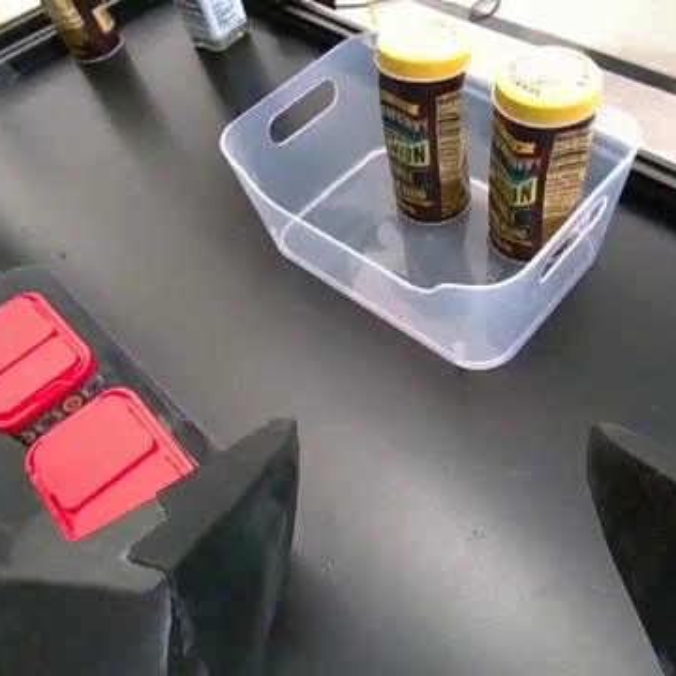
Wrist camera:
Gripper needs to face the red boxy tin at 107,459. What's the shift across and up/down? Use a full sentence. Lining up the fingers on the red boxy tin at 107,459 means moving them 11.5 cm to the left and 6.5 cm down.
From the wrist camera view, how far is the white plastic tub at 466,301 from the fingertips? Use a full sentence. The distance from the fingertips to the white plastic tub at 466,301 is 16.5 cm.
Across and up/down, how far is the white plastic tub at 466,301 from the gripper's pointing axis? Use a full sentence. Move the gripper 2.4 cm to the right and 2.2 cm down.
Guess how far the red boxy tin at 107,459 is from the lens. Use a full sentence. The red boxy tin at 107,459 has a depth from the camera of 22.6 cm.
